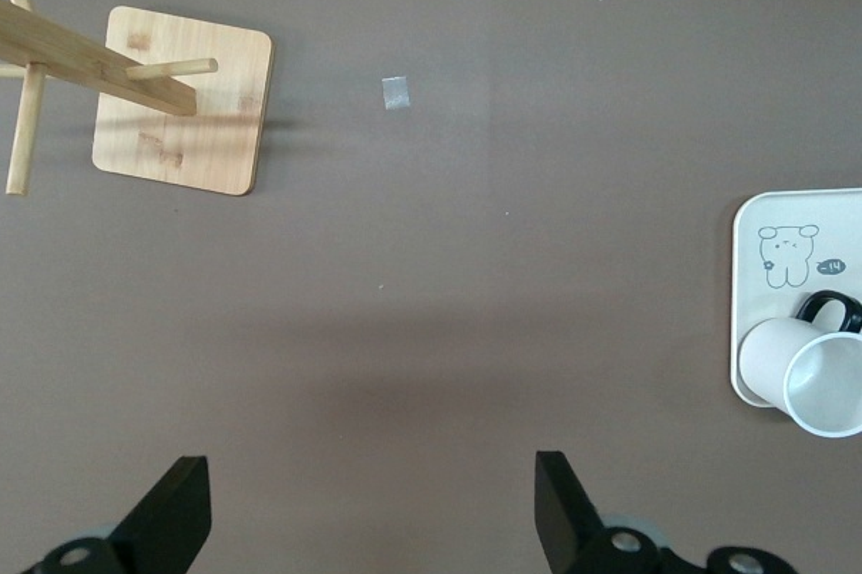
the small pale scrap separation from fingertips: 43.9 cm.
